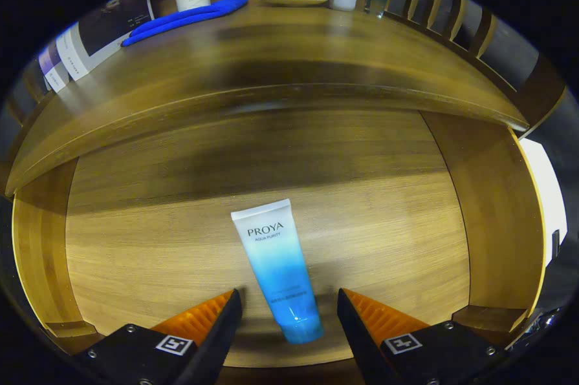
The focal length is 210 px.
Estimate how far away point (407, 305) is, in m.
0.140
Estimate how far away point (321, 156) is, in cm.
17.4
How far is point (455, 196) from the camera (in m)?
0.170
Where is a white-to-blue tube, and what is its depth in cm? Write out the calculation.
Position in the image: (279, 267)
Edges: (257, 280), (307, 267)
Size in the image = √((307 - 257)² + (280 - 267)²) = 52 px
Real size ≈ 3.4 cm
Distance = focal length · real size / size in the image = 210 · 3.4 / 52 = 13.7 cm
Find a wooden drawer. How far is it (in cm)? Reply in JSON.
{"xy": [139, 236], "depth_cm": 14.9}
